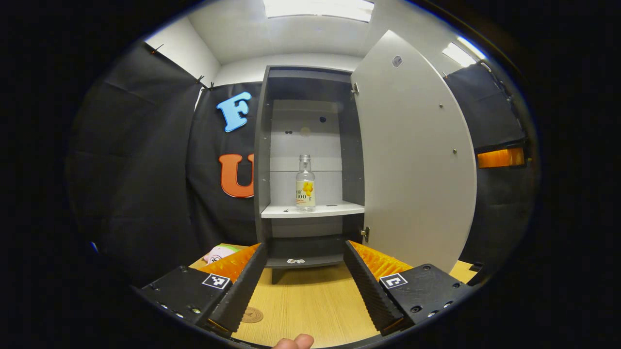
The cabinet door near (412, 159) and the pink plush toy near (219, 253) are 73.3 centimeters apart.
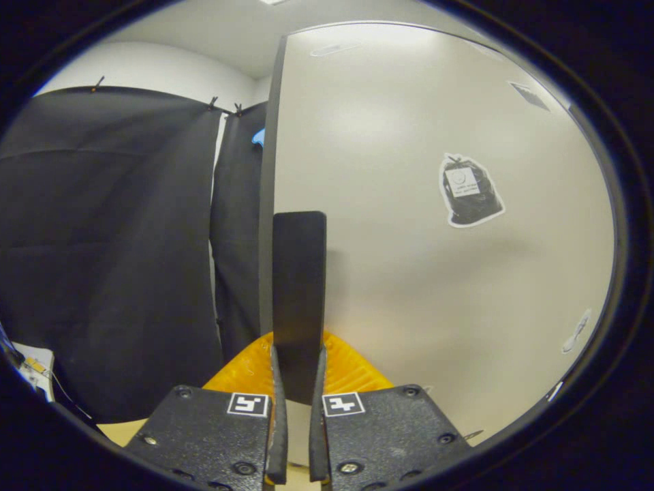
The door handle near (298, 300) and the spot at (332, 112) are 13.4 centimeters apart.
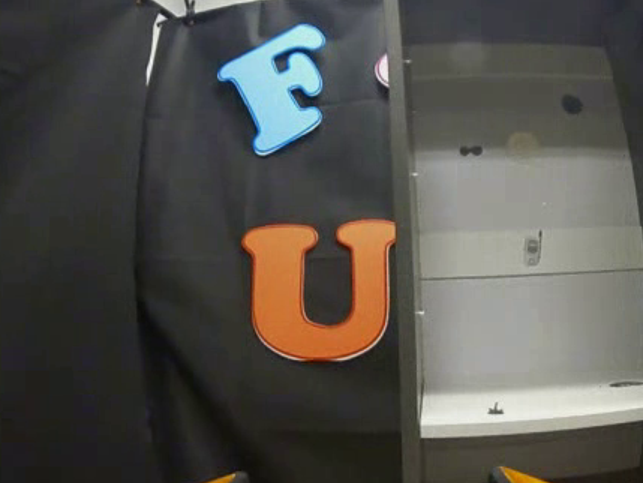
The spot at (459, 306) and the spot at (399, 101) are 35.9 centimeters apart.
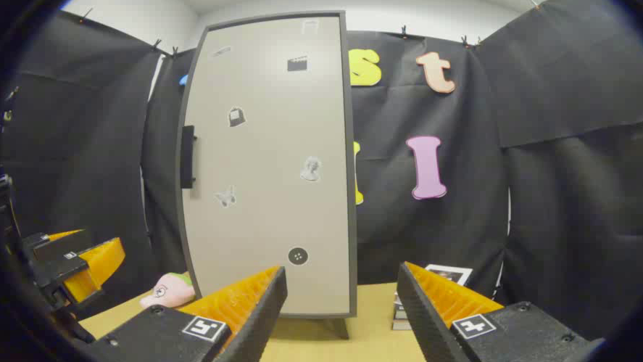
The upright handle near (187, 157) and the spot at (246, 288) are 44.3 centimeters apart.
